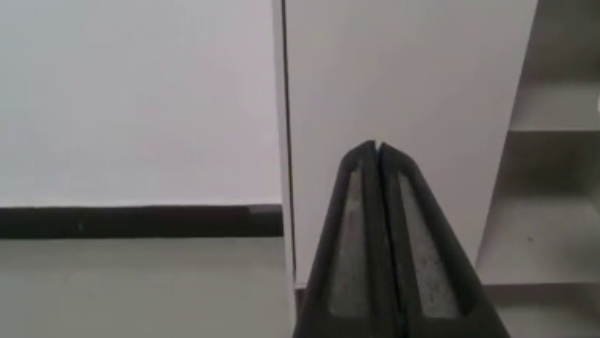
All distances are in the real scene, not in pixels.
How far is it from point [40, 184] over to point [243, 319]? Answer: 351 mm
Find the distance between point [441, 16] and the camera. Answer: 409 mm
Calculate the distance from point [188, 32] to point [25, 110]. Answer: 246 mm
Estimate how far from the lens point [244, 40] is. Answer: 642 mm
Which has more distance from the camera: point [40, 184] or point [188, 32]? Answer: point [40, 184]
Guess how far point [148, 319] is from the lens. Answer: 679 mm
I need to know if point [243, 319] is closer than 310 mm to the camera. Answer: no
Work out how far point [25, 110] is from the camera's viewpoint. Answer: 691 mm
